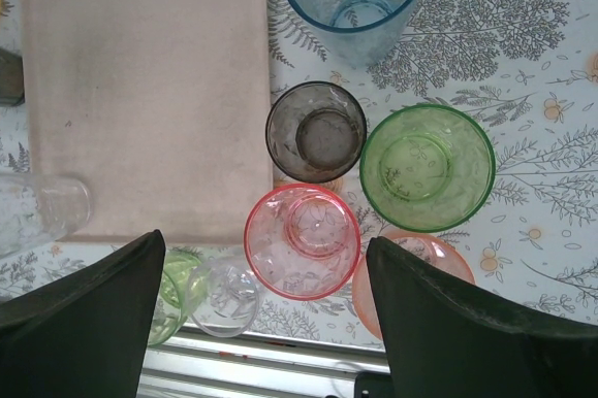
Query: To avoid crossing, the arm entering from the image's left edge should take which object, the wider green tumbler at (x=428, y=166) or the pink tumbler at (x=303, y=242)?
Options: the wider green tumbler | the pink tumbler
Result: the pink tumbler
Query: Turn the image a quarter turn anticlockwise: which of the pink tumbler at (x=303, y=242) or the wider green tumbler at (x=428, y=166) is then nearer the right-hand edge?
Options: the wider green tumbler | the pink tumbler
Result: the pink tumbler
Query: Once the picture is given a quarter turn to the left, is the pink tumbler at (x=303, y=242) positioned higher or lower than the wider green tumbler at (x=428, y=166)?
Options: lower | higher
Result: lower
